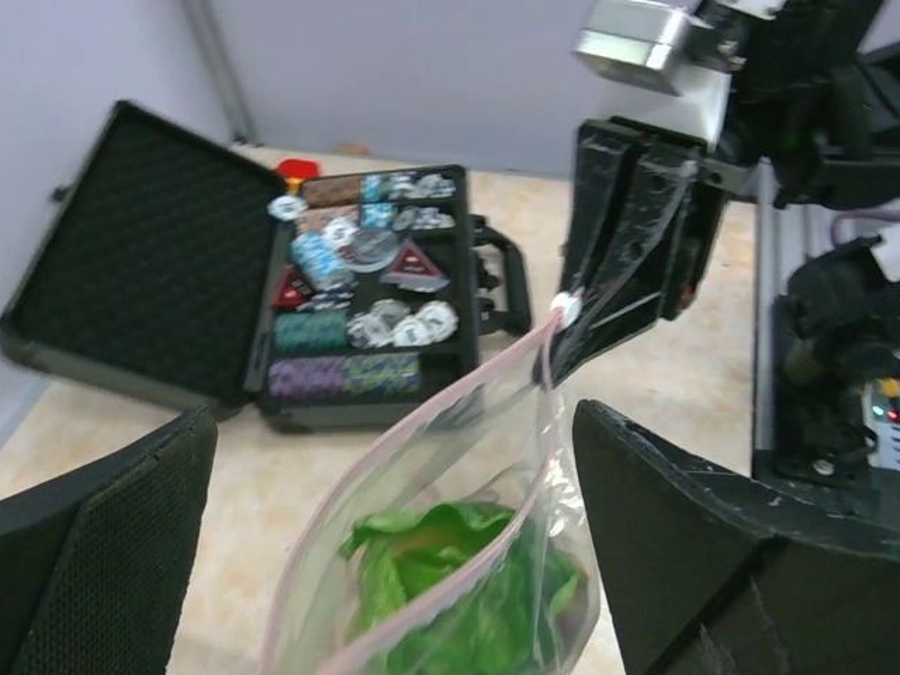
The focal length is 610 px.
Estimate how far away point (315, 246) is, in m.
0.642
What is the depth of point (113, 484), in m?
0.095
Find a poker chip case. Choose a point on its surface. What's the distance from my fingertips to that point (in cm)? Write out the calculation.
Where the fingertips would meet: pixel (397, 417), depth ~ 14.9 cm
Poker chip case: pixel (149, 312), depth ~ 57.2 cm
Forward = object depth - fingertip depth = 57.2 - 14.9 = 42.3 cm
Right of the fingertips ~ -23.4 cm
Down from the fingertips ~ -4.3 cm
Total distance = sqrt(forward**2 + right**2 + down**2) = sqrt(42.3**2 + (-23.4)**2 + (-4.3)**2) = 48.5 cm
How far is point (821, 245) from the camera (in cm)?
63.7
